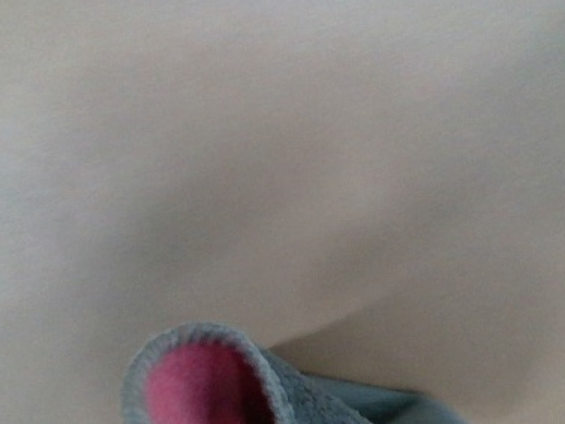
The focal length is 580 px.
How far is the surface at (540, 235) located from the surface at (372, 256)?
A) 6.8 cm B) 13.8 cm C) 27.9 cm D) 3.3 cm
A
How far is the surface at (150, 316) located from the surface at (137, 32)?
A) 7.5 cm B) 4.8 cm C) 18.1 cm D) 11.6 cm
D
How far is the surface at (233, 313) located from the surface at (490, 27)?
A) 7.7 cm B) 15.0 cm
B
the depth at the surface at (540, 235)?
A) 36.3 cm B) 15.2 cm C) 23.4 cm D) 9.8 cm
C
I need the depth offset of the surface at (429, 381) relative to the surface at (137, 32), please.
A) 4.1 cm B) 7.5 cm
A
